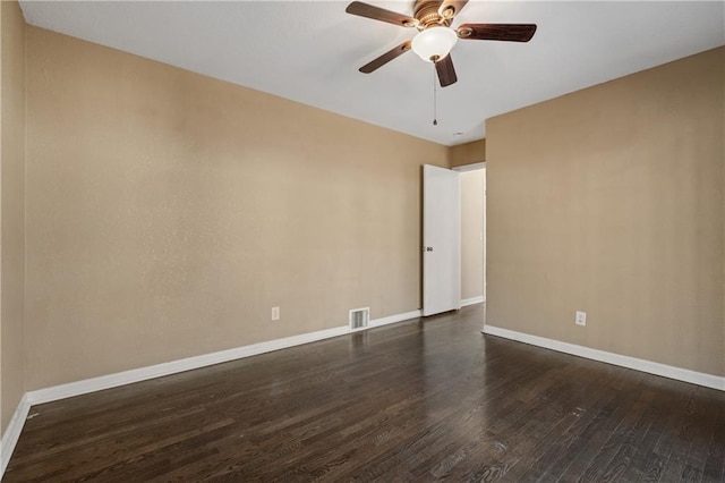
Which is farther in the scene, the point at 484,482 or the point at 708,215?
the point at 708,215

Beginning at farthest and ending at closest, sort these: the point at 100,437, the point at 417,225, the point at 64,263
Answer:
1. the point at 417,225
2. the point at 64,263
3. the point at 100,437

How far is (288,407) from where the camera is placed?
2.21 meters

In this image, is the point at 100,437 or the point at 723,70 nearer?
the point at 100,437

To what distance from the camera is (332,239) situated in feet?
12.4

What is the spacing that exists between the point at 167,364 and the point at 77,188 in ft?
4.97

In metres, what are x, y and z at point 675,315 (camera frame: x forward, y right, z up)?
(2.66, 2.57, -0.61)

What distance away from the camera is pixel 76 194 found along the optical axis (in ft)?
7.71

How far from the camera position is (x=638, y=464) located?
1672 millimetres

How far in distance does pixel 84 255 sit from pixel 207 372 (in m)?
1.30

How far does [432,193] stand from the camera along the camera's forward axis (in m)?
4.71

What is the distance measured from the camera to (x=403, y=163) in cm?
453

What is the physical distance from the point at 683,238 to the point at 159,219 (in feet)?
14.0

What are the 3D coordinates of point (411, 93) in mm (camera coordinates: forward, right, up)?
(3254, 494, 1482)

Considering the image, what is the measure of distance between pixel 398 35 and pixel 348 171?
5.78ft

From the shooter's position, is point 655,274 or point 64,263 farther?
point 655,274

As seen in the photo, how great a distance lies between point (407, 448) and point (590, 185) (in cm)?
291

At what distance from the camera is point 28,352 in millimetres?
2195

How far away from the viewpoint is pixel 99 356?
243 cm

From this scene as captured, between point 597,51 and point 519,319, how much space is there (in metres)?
2.60

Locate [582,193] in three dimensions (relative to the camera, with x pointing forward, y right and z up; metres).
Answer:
(3.19, 2.17, 0.47)

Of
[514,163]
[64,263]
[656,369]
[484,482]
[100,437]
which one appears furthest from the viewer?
[514,163]

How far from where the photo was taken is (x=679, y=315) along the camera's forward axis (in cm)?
264
